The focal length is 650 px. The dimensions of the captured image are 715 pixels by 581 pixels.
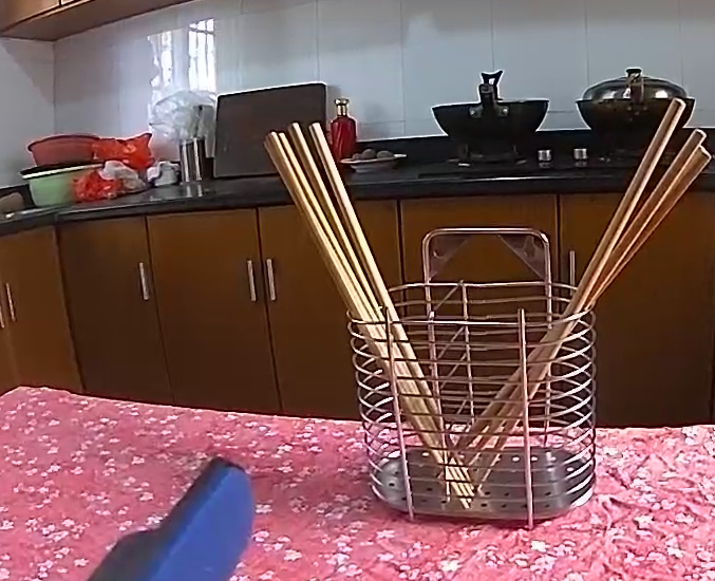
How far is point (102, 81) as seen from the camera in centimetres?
240.5

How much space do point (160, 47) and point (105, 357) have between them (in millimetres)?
1157

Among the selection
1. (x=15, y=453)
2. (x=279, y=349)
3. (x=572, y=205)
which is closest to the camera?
(x=15, y=453)

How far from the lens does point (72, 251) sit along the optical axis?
1.89 metres

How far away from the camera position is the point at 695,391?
1.38 m

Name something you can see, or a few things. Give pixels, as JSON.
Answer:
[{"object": "wire utensil holder", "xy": [474, 411]}]

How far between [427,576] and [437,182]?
1.21m

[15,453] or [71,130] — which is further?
[71,130]

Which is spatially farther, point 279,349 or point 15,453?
point 279,349

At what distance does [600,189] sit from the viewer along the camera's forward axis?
4.418 feet

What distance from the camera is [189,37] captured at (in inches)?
87.93

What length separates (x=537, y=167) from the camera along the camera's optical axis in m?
1.51

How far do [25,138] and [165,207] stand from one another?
1136mm

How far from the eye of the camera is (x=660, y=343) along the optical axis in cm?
138.3

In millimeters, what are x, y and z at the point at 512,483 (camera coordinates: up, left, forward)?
(-124, -96, 395)

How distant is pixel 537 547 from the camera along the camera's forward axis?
0.34 metres

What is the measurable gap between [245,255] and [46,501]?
49.77 inches

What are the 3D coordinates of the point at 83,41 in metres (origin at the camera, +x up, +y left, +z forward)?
(0.997, 1.195, 2.411)
